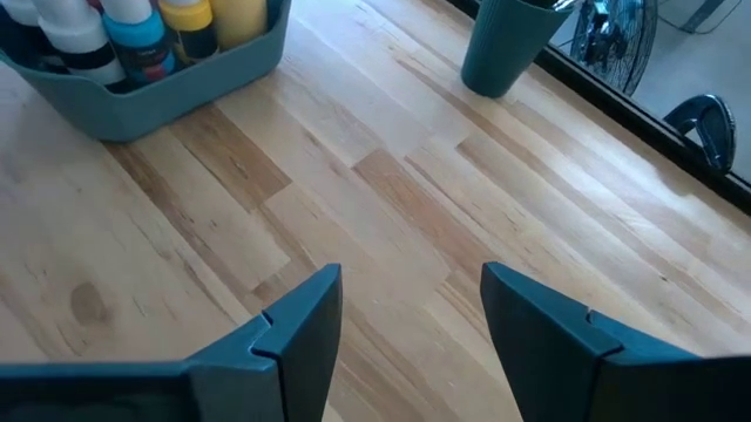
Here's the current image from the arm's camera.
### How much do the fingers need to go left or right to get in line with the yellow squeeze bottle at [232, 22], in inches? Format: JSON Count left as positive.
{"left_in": 5.0}

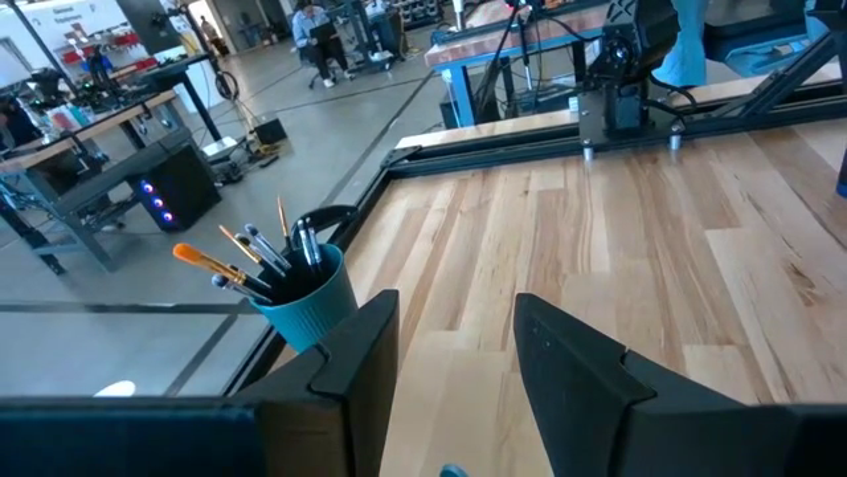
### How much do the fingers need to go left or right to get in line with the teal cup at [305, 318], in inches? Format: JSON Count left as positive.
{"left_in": 4.1}

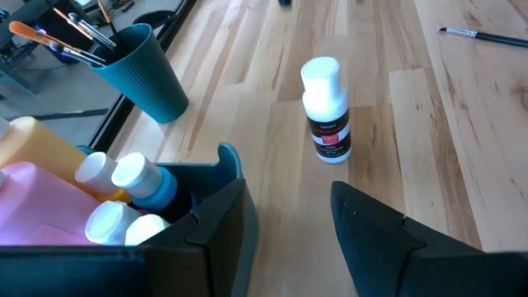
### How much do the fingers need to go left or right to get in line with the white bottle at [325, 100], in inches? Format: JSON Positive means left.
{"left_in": -1.3}

